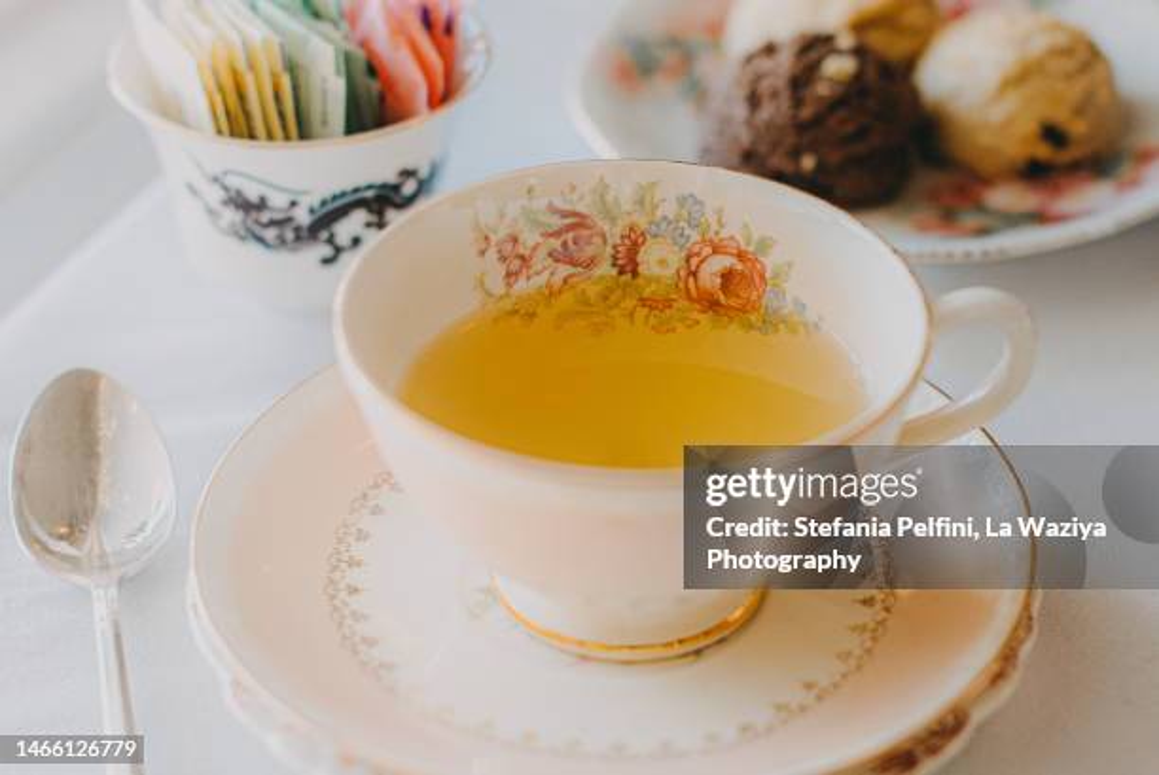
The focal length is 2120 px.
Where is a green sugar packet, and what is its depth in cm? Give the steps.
Location: (355, 80)
Edges: (326, 21), (374, 127)
Span in pixels = √((374 - 326)² + (127 - 21)²) = 116 px
Physical span ≈ 2.5 cm
Depth = focal length · physical span / span in pixels = 2120 · 2.5 / 116 = 45.7 cm
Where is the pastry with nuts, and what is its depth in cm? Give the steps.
Location: (819, 120)
Edges: (714, 107), (911, 131)
Span in pixels = √((911 - 714)² + (131 - 107)²) = 198 px
Physical span ≈ 4.7 cm
Depth = focal length · physical span / span in pixels = 2120 · 4.7 / 198 = 50.3 cm
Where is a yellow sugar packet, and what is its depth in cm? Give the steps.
Location: (205, 82)
Edges: (180, 27), (228, 135)
Span in pixels = √((228 - 180)² + (135 - 27)²) = 118 px
Physical span ≈ 2.5 cm
Depth = focal length · physical span / span in pixels = 2120 · 2.5 / 118 = 44.9 cm
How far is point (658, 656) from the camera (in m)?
0.363
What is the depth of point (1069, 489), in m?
0.419
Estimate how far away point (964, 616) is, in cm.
36.2
